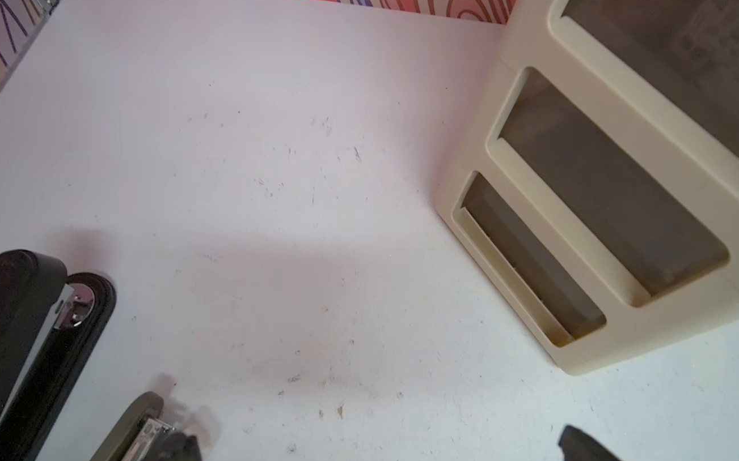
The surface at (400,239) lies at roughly 0.306 meters from the camera.
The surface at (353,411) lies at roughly 0.243 meters from the camera.
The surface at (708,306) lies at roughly 0.158 meters from the camera.
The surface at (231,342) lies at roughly 0.256 meters from the camera.
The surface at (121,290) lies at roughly 0.264 meters from the camera.
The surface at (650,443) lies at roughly 0.252 meters from the camera.
